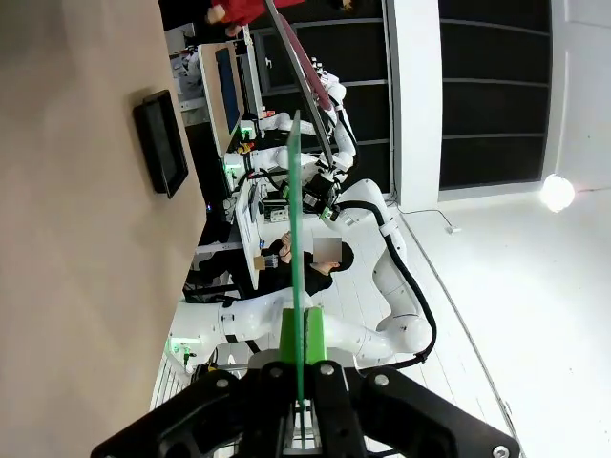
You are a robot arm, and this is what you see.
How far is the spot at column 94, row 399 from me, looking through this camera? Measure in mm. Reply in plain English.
Along the camera's viewing axis, the spot at column 94, row 399 is 312mm out.
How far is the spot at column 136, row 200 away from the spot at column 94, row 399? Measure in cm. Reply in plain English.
distance from the spot at column 136, row 200 to the spot at column 94, row 399 is roughly 31.6cm
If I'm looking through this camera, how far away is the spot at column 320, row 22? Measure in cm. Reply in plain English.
The range from the camera to the spot at column 320, row 22 is 368.0cm.
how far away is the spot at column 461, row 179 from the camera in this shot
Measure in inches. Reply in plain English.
The z-distance from the camera to the spot at column 461, row 179 is 201.2in.
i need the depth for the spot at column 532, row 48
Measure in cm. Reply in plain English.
In camera coordinates, the spot at column 532, row 48 has a depth of 378.2cm.
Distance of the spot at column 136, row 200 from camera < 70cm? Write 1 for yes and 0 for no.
1
